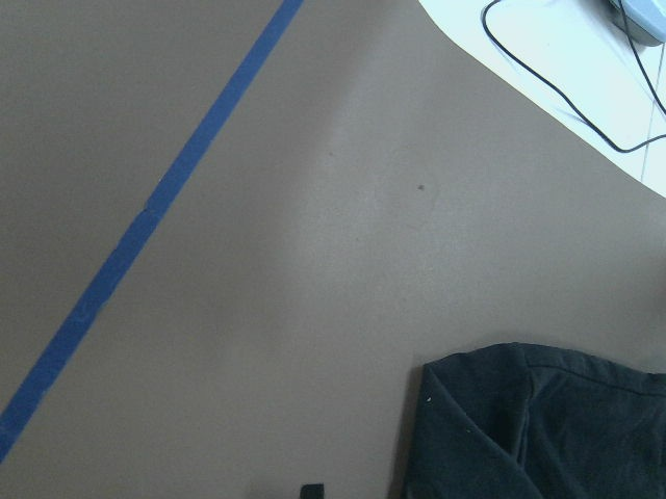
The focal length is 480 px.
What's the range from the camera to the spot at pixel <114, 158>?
22.7 cm.
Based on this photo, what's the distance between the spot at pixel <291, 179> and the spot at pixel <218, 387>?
11.3 cm.
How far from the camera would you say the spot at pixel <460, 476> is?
24.7 cm.
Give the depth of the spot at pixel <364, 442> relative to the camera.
24.1 cm.
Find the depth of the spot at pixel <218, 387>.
22.0 cm.
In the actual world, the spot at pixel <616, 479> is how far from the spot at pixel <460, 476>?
12.2 cm.
